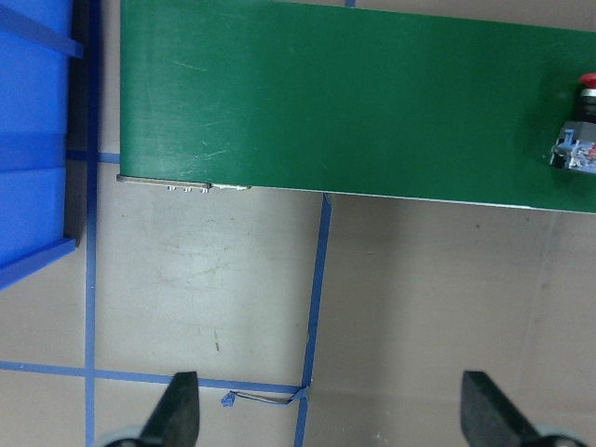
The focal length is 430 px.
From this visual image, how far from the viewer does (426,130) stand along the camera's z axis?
0.365 metres

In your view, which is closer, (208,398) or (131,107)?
(131,107)

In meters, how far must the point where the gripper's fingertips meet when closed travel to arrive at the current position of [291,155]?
0.237

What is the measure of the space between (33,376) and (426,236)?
458 mm

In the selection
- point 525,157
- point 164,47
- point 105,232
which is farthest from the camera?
point 105,232

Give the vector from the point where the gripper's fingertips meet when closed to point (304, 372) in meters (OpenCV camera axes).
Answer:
(-0.007, 0.107, 0.323)

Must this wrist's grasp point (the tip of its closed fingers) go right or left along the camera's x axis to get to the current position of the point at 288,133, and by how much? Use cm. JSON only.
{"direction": "left", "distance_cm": 2.3}

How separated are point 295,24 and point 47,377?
45.1 centimetres

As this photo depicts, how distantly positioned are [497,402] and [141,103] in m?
0.335

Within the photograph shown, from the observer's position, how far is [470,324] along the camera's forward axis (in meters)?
0.476

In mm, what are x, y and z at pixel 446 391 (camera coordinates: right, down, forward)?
(166, 190, 492)

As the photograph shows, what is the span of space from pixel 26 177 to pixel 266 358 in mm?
294

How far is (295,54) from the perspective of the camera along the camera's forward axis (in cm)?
35.2

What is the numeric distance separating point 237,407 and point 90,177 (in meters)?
0.296

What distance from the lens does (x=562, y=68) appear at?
0.358m

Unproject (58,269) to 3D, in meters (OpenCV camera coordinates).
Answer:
(-0.256, 0.047, 0.455)

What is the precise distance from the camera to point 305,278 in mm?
463

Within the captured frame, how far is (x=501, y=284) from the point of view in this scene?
1.536ft

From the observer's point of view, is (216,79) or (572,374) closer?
(216,79)

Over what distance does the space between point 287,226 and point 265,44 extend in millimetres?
180

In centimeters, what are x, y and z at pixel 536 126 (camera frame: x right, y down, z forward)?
(20.1, -8.4, 36.7)

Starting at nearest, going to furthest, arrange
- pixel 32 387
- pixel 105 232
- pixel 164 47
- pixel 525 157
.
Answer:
1. pixel 164 47
2. pixel 525 157
3. pixel 105 232
4. pixel 32 387

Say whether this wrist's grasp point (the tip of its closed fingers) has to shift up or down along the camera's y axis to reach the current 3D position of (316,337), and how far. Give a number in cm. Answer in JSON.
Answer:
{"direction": "down", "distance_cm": 6.6}

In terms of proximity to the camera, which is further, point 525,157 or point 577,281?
point 577,281

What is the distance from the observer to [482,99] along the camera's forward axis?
362 millimetres

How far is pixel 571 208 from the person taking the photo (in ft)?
1.239

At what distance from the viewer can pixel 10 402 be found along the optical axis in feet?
1.589
